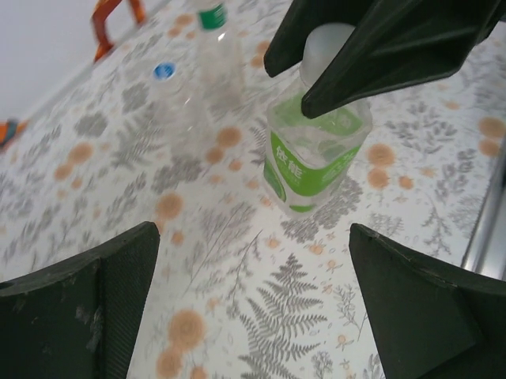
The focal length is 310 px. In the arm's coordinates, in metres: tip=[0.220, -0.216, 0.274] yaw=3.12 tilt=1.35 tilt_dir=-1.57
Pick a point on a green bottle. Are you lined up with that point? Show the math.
Green bottle: at (316, 163)
Spot straight below the gripper: (275, 303)
Gap right in the image ≈ 0.037 m
Gap up in the image ≈ 0.053 m
Image right, in the arm's axes = (cos(yaw), sin(yaw)) = (cos(3.12), sin(3.12)) = (-1.000, 0.022)
Image up, in the arm's axes = (-sin(yaw), cos(yaw)) = (-0.022, -1.000)
Move = gap right × image right + gap up × image up = 0.037 × (-1.000, 0.022) + 0.053 × (-0.022, -1.000) = (-0.038, -0.052) m
New position = tip + move = (0.220, -0.216) + (-0.038, -0.052) = (0.182, -0.268) m
Distance to move = √((-0.038)² + (-0.052)²) = 0.064 m
Lined up (within 0.02 m)? 0.064 ≥ 0.02, so no
